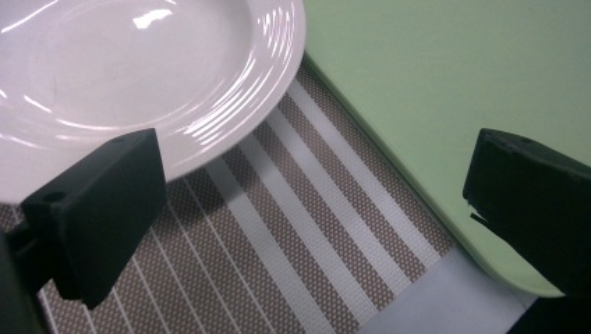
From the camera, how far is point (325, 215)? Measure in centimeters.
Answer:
16.5
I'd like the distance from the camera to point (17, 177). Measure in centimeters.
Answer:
12.3
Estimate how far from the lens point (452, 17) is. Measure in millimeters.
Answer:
239
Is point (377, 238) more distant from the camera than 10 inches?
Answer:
No.
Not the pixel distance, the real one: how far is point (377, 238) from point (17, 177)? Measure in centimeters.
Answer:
16.7
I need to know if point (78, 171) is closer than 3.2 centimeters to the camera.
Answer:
No.
